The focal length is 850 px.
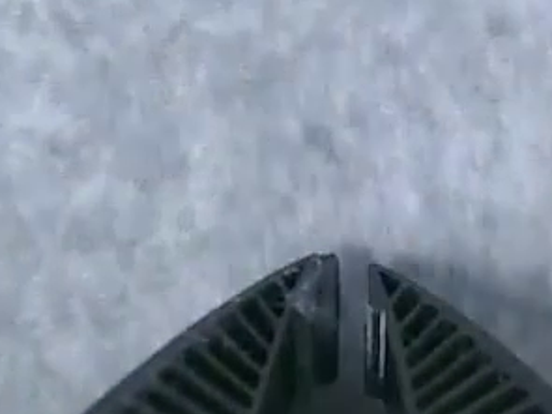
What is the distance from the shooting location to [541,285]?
0.140 m

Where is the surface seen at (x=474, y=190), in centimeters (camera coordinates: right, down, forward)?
(3.3, -0.3, 14.0)

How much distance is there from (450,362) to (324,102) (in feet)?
0.167

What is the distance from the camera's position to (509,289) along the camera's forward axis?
0.140 m

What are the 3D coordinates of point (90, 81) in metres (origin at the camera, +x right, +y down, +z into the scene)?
(-0.029, -0.020, 0.140)

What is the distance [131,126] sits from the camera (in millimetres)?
140

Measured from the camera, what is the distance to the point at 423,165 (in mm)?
140

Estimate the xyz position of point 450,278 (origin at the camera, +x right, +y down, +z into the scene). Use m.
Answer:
(0.029, 0.012, 0.140)

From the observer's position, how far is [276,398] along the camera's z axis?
0.358 feet

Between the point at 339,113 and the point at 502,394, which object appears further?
the point at 339,113

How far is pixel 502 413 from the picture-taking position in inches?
3.81

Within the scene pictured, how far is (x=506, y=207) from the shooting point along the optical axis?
5.52 inches

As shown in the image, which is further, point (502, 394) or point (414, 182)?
point (414, 182)

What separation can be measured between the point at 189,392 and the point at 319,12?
0.068m

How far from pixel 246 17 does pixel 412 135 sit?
34mm

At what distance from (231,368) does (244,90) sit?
49 millimetres

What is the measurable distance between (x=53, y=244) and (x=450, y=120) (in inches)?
2.62

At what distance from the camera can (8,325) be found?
0.139 m

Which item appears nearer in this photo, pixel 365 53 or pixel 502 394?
pixel 502 394

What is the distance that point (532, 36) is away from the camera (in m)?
0.141

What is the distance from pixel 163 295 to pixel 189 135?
25 millimetres
